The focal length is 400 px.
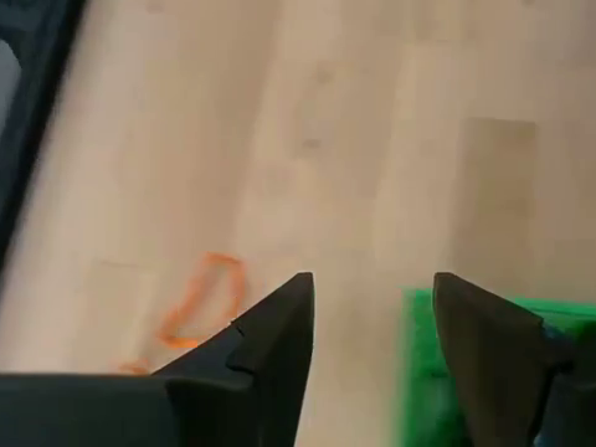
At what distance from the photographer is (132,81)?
31.4 centimetres

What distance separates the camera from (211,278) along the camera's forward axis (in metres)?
0.271

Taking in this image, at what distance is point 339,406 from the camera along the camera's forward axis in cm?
23.9

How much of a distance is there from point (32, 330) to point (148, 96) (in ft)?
0.596

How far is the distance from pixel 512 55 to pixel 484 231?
0.123m

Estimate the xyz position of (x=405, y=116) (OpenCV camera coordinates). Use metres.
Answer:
(0.072, -0.072, 0.265)

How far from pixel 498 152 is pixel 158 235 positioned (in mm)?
233

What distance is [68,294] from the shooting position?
0.290m

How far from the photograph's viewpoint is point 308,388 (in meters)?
0.245

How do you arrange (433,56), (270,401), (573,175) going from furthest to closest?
(433,56) > (573,175) > (270,401)

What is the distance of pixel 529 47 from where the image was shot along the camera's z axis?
0.839 feet

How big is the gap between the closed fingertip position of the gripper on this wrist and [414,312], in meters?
0.102

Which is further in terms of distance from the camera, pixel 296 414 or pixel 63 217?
pixel 63 217

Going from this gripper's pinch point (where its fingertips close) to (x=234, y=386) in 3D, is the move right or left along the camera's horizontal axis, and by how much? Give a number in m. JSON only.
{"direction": "left", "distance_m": 0.030}

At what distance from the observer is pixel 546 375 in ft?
0.185

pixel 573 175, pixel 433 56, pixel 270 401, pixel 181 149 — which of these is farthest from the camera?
pixel 181 149

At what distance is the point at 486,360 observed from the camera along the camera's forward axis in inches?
3.00

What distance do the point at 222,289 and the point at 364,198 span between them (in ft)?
0.360

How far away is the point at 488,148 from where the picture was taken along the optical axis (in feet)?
0.817

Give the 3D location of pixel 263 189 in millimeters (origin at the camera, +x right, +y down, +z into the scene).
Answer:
(-22, -23, 275)

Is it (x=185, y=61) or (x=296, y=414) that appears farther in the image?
(x=185, y=61)

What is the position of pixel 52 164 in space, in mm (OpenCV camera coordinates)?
(-179, -43, 313)

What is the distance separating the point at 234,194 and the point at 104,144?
108 mm

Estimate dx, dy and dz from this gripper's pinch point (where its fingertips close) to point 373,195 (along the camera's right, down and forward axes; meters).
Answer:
(0.028, -0.038, 0.152)

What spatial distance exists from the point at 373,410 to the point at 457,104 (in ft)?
0.662

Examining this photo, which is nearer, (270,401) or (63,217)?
(270,401)

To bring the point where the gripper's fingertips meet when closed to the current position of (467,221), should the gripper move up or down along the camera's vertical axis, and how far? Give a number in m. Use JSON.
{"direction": "up", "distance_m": 0.021}
